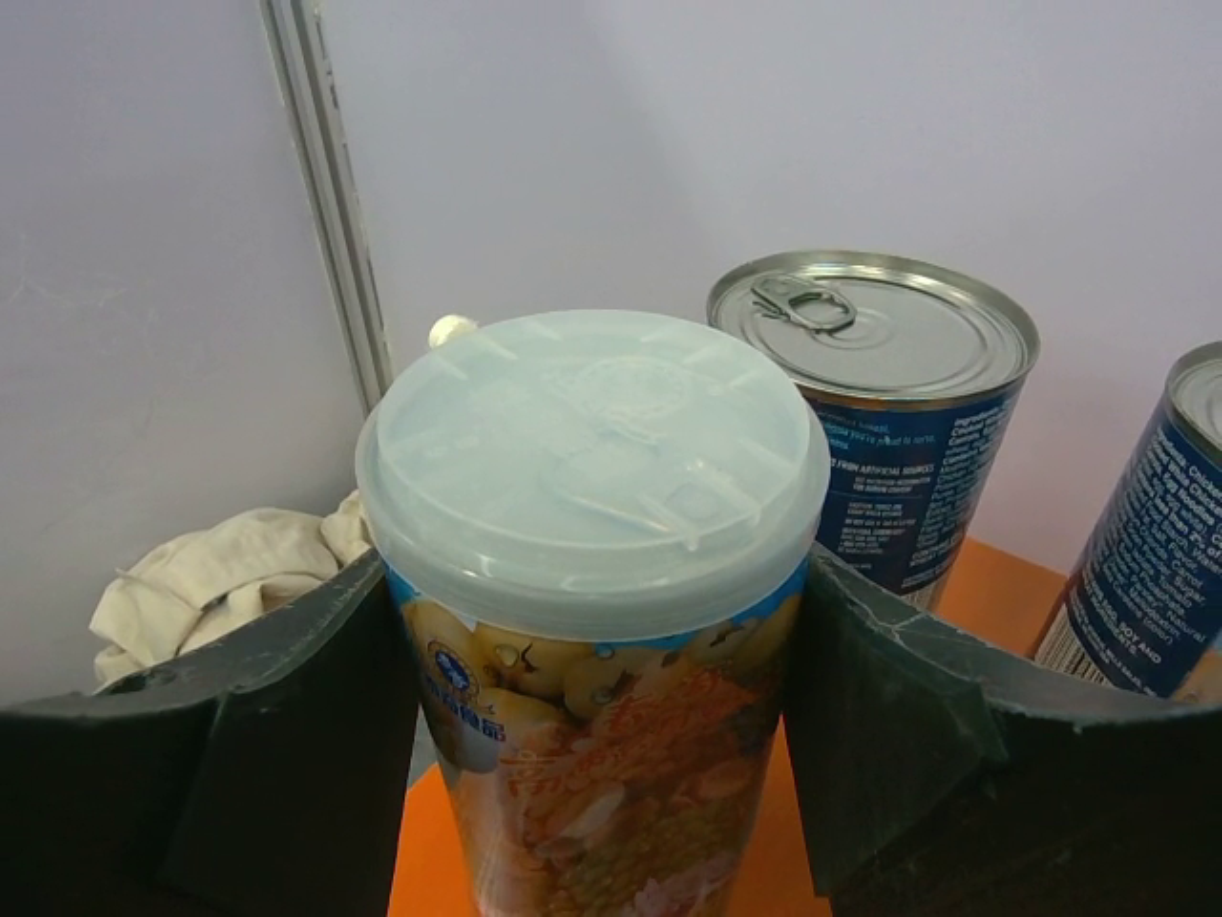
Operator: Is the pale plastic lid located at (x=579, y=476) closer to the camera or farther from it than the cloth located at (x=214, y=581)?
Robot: closer
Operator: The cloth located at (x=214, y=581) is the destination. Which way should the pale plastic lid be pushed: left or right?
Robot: left
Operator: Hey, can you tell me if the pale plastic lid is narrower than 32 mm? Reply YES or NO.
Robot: NO
